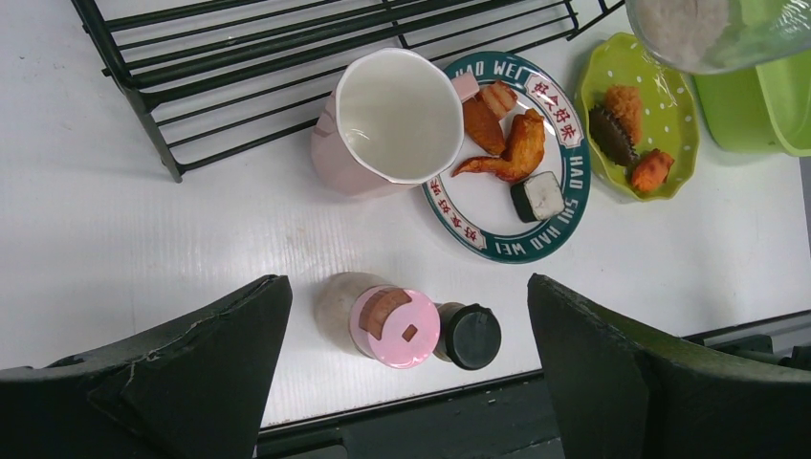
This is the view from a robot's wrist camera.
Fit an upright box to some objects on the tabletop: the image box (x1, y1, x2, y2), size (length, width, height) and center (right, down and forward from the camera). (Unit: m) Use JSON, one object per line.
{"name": "pink lid jar", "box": [316, 273, 440, 369], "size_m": [0.053, 0.051, 0.108], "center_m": [-0.026, 0.057, 0.287]}

